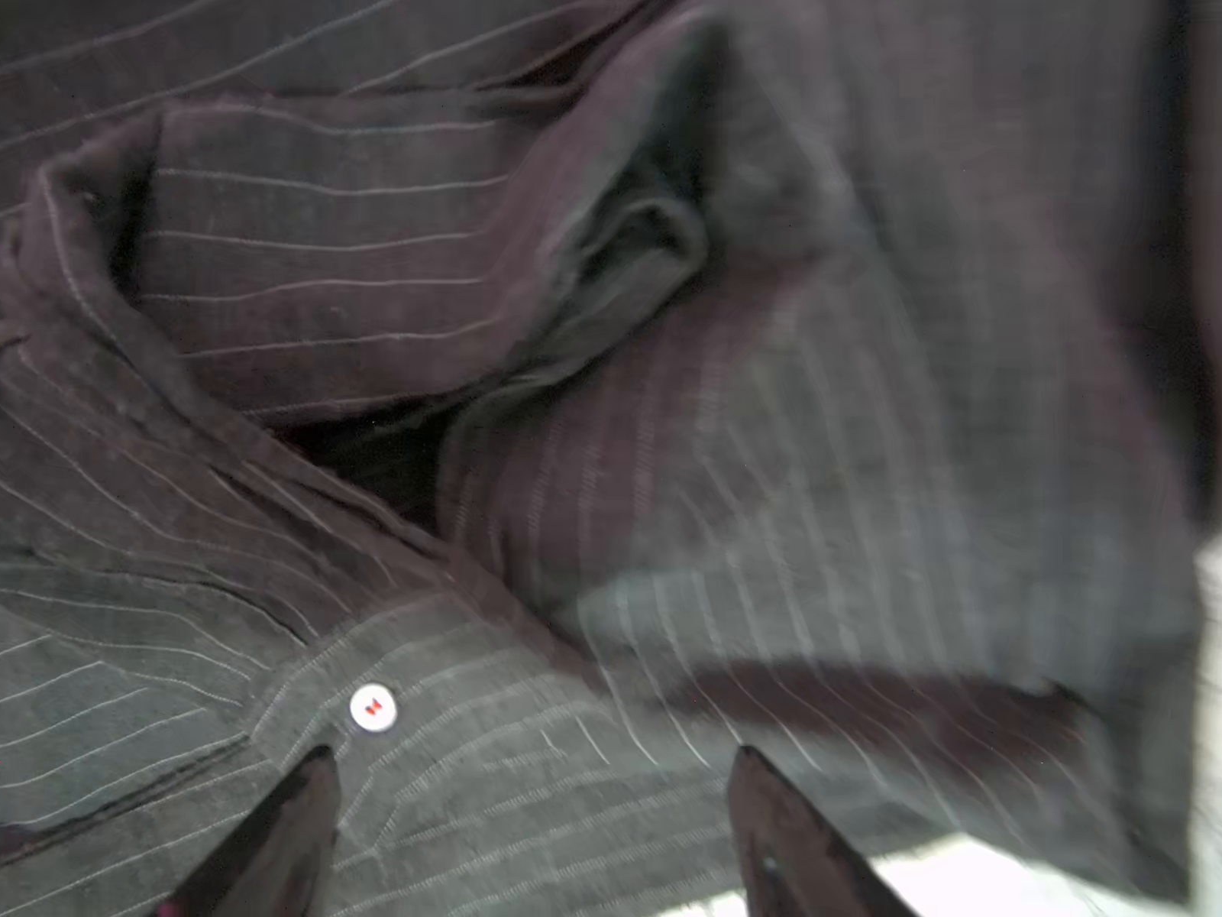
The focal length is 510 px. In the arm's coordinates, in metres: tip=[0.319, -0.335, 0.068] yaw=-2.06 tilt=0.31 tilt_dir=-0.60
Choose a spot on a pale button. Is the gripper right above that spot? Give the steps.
Pale button: pixel (372, 709)
Going straight down, the gripper lands at: (525, 634)
Gap right in the image ≈ -0.043 m
Gap up in the image ≈ -0.017 m
Image right, in the arm's axes = (cos(yaw), sin(yaw)) = (cos(-2.06), sin(-2.06)) = (-0.470, -0.883)
Image up, in the arm's axes = (-sin(yaw), cos(yaw)) = (0.883, -0.470)
Move = gap right × image right + gap up × image up = -0.043 × (-0.470, -0.883) + (-0.017) × (0.883, -0.470) = (0.005, 0.046) m
Goal = tip + move = (0.319, -0.335) + (0.005, 0.046) = (0.324, -0.289) m
Distance to move = √(0.005² + 0.046²) = 0.046 m
Lined up (within 0.02 m)? 0.046 ≥ 0.02, so no
